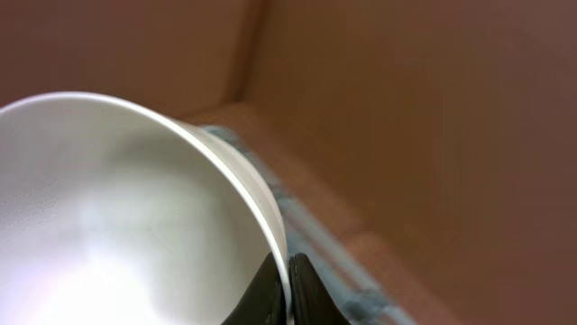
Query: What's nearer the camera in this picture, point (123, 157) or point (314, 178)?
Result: point (123, 157)
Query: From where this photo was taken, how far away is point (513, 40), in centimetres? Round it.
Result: 27
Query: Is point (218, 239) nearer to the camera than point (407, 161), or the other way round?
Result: point (218, 239)
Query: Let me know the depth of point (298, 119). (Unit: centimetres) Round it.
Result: 46
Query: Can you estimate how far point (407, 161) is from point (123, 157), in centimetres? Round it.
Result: 35
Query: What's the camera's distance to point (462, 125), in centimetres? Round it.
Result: 33
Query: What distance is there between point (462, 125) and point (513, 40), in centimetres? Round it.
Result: 9
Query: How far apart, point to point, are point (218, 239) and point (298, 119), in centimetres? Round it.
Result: 36
